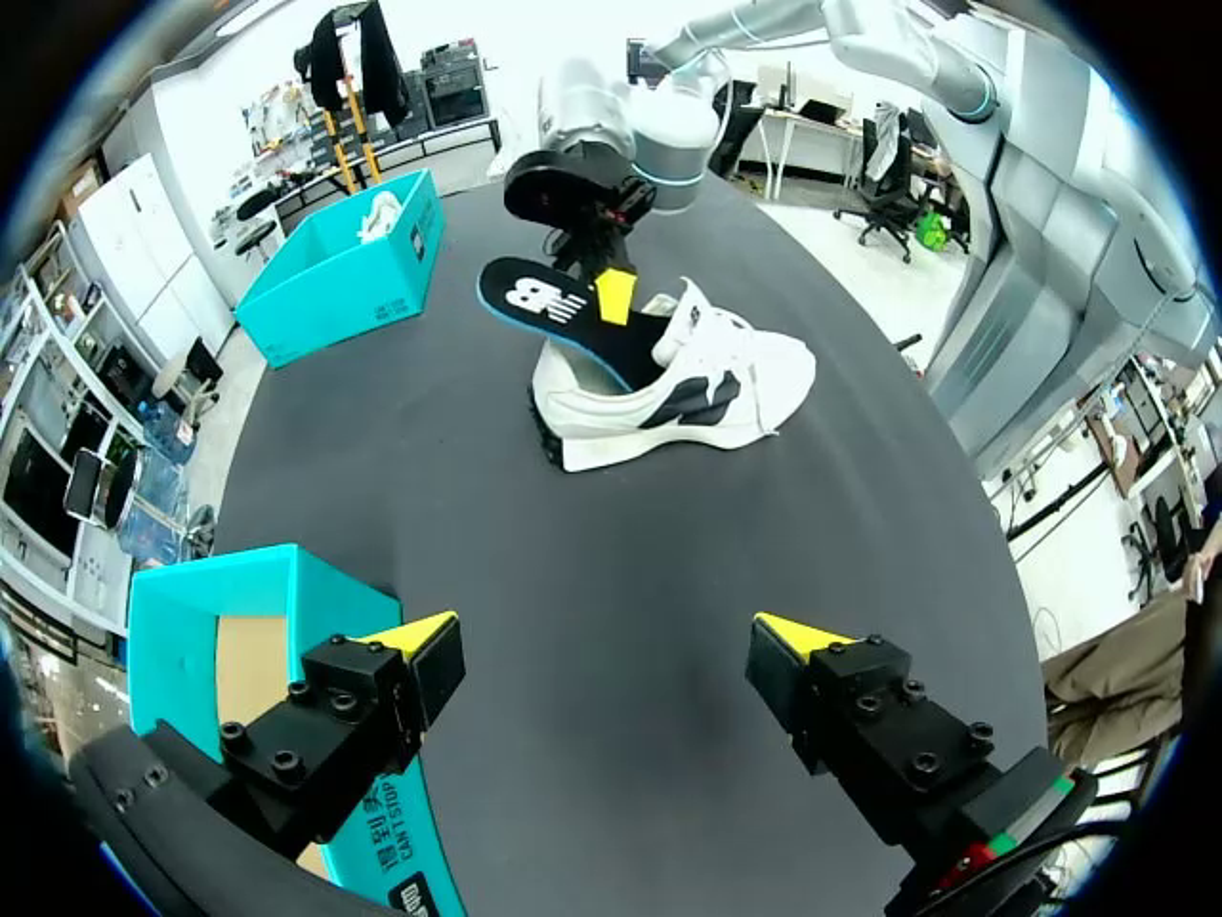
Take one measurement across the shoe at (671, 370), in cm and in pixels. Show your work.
Actual span ~ 13.3 cm
Endpoints: (661, 295), (682, 440)
Span in pixels = sqrt((682 - 661)**2 + (440 - 295)**2) = 147 px
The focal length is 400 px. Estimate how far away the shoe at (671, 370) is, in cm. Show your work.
Depth = focal length * actual span / span in pixels = 400 * 13.3 / 147 = 36.2 cm
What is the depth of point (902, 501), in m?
0.336
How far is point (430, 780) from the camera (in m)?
0.228
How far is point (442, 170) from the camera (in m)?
2.290
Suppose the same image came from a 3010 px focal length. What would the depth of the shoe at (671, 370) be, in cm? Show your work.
Depth = focal length * actual span / span in pixels = 3010 * 13.3 / 147 = 272.3 cm
